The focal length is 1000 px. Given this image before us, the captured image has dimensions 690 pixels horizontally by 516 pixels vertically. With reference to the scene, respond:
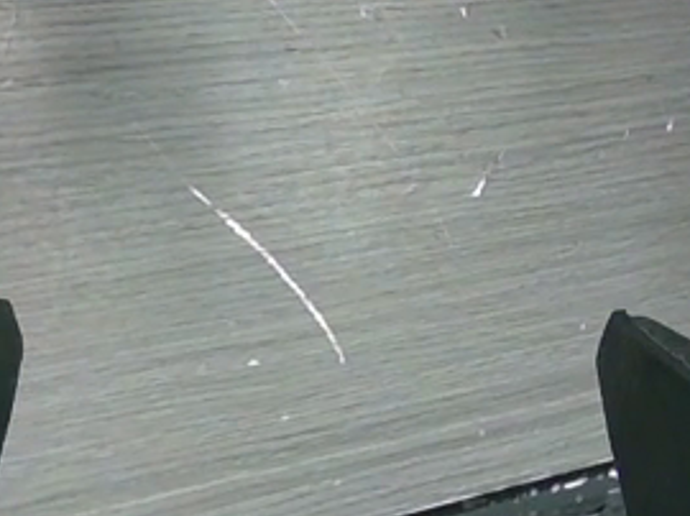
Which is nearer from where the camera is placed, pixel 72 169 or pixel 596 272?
pixel 72 169

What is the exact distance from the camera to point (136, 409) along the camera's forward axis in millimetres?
305

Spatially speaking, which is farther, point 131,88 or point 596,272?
point 596,272

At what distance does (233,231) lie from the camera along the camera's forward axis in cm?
30.1

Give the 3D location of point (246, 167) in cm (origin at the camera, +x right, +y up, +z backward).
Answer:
(-2.9, 2.7, -29.7)

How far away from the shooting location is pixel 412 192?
0.322 metres

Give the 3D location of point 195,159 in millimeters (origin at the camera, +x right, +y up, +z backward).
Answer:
(-44, 29, -290)

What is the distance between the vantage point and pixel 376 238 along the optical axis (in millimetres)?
322

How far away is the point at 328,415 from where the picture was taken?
1.091 ft

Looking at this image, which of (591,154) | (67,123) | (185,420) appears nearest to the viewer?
(67,123)

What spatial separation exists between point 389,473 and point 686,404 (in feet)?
0.789

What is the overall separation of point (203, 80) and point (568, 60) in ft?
0.412

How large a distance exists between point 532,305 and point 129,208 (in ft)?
0.484

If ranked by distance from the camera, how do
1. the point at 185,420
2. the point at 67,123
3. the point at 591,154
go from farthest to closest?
1. the point at 591,154
2. the point at 185,420
3. the point at 67,123

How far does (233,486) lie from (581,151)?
6.37 inches

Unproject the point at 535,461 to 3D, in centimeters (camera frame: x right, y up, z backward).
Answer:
(7.0, -7.4, -37.4)

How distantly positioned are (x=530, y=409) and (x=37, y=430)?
0.173 metres

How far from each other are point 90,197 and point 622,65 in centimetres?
18.4

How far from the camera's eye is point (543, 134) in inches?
13.24

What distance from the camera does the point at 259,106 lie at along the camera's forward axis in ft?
0.964

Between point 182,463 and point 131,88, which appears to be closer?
point 131,88

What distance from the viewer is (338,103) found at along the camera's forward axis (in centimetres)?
30.4

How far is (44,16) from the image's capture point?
263 millimetres
